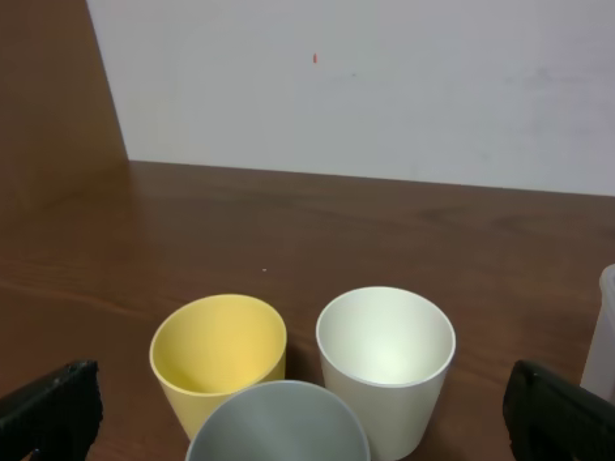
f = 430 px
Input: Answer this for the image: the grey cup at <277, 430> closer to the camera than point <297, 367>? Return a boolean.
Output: True
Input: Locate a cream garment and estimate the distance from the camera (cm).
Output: I can't tell, because I don't see any cream garment.
